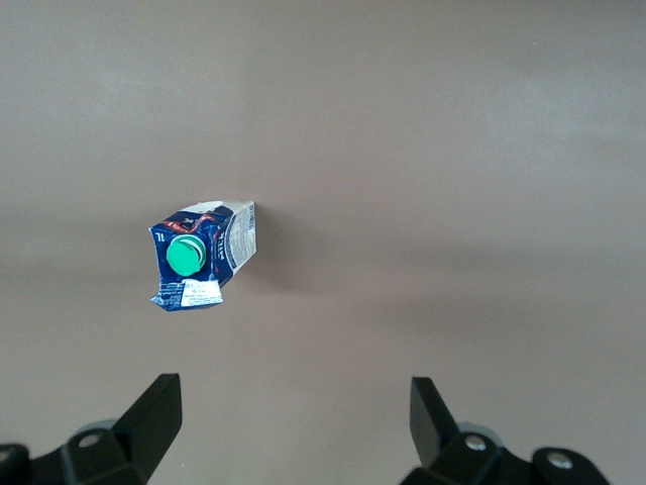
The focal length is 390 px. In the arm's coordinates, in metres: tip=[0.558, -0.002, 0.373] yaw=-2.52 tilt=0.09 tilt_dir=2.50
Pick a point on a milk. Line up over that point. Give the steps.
Milk: at (197, 259)
Going straight down, the gripper lands at: (307, 233)
Gap right in the picture ≈ -0.090 m
Gap up in the picture ≈ 0.015 m, ignoring height (the point only appears below the landing spot because of the viewpoint)
Picture right, in the arm's axes = (cos(yaw), sin(yaw)) = (cos(-2.52), sin(-2.52)) = (-0.813, -0.582)
Picture up, in the arm's axes = (-sin(yaw), cos(yaw)) = (0.582, -0.813)
Move = gap right × picture right + gap up × picture up = -0.090 × (-0.813, -0.582) + 0.015 × (0.582, -0.813) = (0.082, 0.040) m
New position = tip + move = (0.558, -0.002) + (0.082, 0.040) = (0.640, 0.038) m
Distance to move = √(0.082² + 0.040²) = 0.091 m
Lined up before moving (within 0.02 m)? 0.091 ≥ 0.02, so no
